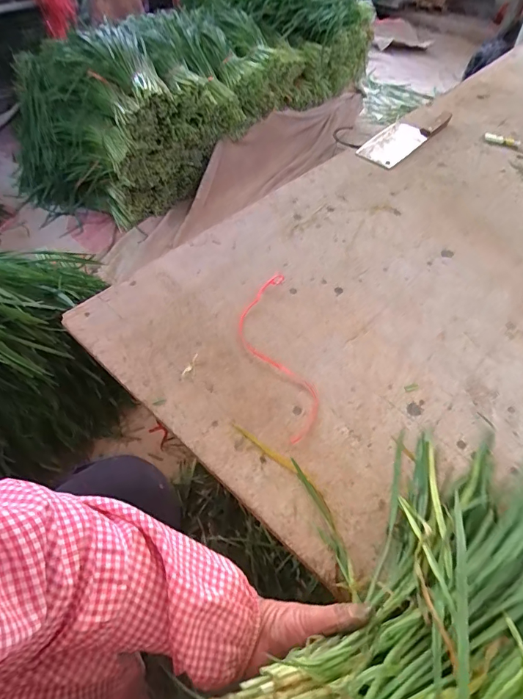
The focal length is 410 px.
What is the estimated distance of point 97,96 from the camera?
3.512ft

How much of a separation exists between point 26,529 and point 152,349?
0.990ft

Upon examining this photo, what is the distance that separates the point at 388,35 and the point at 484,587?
254.5cm

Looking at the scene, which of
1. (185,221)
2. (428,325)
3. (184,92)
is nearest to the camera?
(428,325)

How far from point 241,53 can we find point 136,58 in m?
0.312

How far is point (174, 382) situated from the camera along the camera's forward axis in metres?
0.508

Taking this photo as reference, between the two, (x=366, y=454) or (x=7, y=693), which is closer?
(x=7, y=693)

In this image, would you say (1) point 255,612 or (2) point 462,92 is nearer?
(1) point 255,612

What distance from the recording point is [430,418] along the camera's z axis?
1.640 ft

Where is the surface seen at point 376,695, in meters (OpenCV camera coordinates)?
(0.073, 0.221, 0.270)

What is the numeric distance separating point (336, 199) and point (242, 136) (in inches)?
27.24

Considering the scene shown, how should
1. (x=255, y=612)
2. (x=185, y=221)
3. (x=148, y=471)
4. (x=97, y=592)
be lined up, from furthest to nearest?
1. (x=185, y=221)
2. (x=148, y=471)
3. (x=255, y=612)
4. (x=97, y=592)

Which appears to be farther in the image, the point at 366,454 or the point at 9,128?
the point at 9,128

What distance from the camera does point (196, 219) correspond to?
127.7cm

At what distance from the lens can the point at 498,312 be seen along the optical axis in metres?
0.611

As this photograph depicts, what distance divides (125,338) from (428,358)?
40.0cm

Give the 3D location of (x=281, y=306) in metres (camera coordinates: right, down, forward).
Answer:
(0.028, -0.061, 0.585)

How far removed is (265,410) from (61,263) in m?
0.576

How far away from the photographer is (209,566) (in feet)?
1.121

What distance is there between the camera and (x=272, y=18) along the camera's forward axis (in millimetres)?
1215

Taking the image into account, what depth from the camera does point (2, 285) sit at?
69.4 cm

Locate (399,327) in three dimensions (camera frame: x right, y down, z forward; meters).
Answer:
(0.192, -0.030, 0.580)

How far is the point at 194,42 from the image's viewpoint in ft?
3.792
